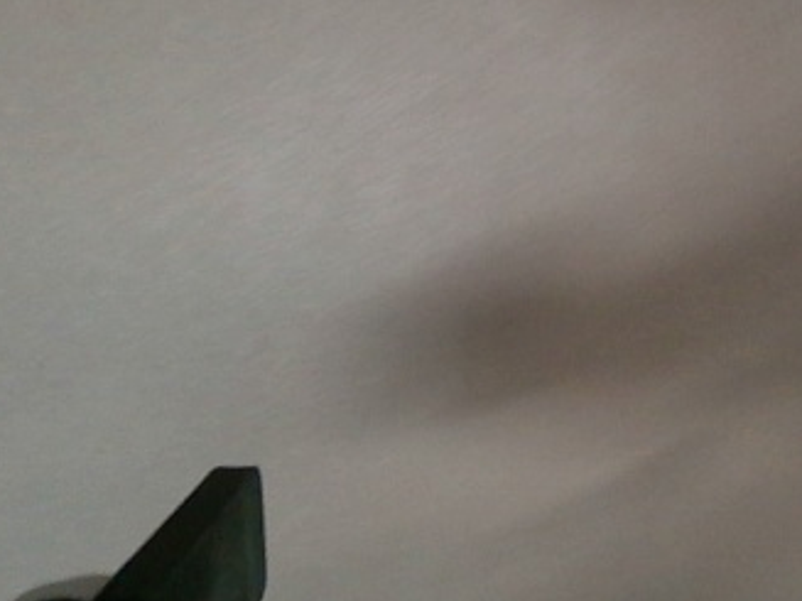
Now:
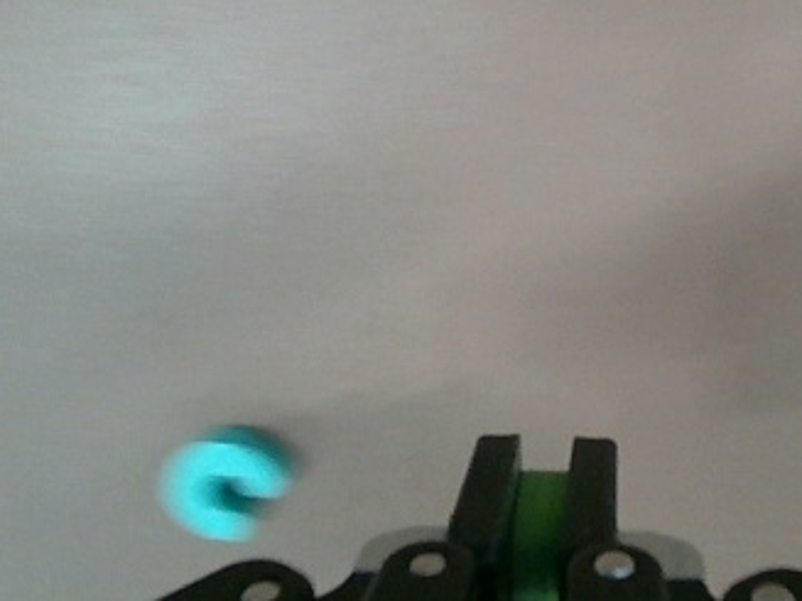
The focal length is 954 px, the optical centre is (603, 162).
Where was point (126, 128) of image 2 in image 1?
[660, 88]
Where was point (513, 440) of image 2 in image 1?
on the gripper
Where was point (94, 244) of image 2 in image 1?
[622, 227]
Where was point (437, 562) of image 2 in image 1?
on the gripper
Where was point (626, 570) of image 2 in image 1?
on the gripper
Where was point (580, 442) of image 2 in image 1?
on the gripper
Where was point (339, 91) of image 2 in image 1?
out of view
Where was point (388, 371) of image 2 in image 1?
out of view
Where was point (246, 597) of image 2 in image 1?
on the gripper
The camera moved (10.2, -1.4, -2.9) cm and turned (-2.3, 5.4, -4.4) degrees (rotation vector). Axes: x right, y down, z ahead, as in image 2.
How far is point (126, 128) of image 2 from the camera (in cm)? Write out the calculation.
Same point in image 1: (660, 88)
Lens distortion: small
Corrected for the turn = (660, 88) rotated by (2.3, -5.4, 4.4) degrees = (577, 51)
Parallax in x = 577 - 126 = 451 px
Pixels from centre = 577 - 603 = -26 px
Depth = (focal length * move right - pixels from centre * move ahead) / parallax = (954 * 10.2 - (-26) * (-2.9)) / 451 = (9730.8 - 75.4) / 451 = 9655.4 / 451 = 21.4 cm
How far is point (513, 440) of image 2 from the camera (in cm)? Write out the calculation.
Same point in image 1: it moves with the camera, so can't triangulate
Depth by eye ≈ 16.0 cm
